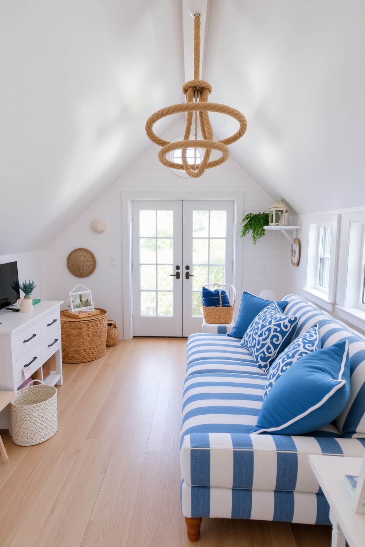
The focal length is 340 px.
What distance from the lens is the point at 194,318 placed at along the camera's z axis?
4527mm

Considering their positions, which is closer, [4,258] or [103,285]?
[4,258]

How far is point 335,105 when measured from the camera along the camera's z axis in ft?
5.73

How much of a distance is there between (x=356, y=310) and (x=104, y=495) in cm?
202

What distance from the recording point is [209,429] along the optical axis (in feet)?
5.32

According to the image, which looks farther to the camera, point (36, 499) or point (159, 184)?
point (159, 184)

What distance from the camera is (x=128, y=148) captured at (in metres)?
3.50

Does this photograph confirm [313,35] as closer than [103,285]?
Yes

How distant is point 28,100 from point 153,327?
328 cm

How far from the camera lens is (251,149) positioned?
3363 mm

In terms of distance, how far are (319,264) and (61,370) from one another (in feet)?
8.75

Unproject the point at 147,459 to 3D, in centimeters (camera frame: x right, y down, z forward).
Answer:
(-22, 117, 216)

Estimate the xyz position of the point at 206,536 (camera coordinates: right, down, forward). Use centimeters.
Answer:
(11, 123, 162)

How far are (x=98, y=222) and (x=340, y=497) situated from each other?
3789 millimetres

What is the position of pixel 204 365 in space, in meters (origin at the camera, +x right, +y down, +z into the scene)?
(0.15, 0.64, 2.41)

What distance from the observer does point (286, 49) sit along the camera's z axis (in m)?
1.77

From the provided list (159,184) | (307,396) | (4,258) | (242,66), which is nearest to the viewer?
(307,396)

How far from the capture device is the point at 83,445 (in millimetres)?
2283

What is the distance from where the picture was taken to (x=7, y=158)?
77.5 inches

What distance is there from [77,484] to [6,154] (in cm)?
189

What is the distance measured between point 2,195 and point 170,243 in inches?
94.4

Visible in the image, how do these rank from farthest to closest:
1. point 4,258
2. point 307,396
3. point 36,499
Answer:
point 4,258, point 36,499, point 307,396

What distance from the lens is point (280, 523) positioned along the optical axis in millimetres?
1713
